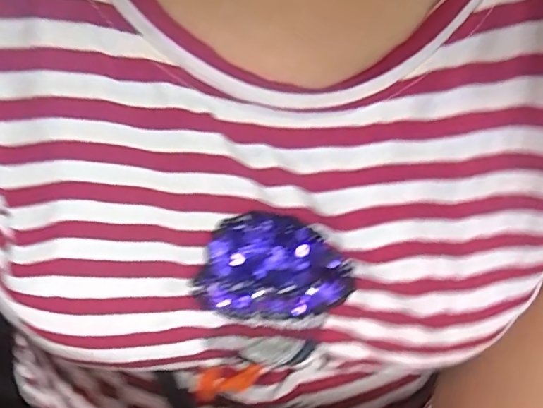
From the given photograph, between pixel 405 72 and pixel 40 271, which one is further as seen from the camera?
pixel 40 271

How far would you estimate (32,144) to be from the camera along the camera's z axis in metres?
0.193

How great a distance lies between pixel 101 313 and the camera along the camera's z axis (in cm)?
22.6

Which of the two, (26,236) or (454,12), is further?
(26,236)

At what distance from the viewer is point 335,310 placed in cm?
23.2

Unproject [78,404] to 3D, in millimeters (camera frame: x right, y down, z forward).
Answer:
(-119, 124, 309)

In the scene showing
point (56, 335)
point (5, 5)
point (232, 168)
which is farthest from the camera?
point (56, 335)

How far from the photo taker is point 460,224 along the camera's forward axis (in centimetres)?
20.8

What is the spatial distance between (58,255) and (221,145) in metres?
0.085

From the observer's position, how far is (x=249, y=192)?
211mm

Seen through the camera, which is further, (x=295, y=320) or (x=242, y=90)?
(x=295, y=320)

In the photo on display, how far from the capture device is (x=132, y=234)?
21.7cm

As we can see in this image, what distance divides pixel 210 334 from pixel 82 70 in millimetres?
129

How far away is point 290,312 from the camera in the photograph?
0.764 ft

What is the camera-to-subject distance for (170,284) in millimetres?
224

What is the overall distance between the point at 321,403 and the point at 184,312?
0.112 m

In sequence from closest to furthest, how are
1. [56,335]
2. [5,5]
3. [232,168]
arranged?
[5,5], [232,168], [56,335]

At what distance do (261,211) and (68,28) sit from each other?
102mm

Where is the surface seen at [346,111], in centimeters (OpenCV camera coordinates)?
(2.8, -3.5, 19.0)

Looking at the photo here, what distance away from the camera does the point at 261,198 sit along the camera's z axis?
0.212 m

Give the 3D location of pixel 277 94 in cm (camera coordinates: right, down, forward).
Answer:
(0.2, -4.1, 18.8)

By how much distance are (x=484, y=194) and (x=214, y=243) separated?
11.4cm

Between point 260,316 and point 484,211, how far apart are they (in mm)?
108
